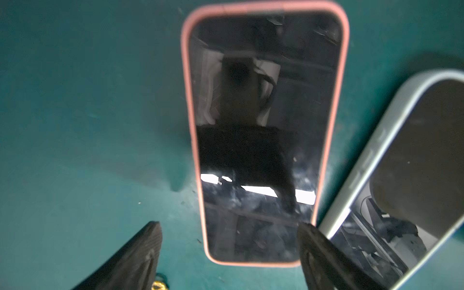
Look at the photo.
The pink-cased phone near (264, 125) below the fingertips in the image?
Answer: No
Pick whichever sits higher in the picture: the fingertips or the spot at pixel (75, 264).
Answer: The fingertips
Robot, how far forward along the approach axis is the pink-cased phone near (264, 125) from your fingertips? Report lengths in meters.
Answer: Approx. 0.024 m
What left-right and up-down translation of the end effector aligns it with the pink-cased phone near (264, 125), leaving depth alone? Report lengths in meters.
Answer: Right by 0.020 m / up by 0.053 m
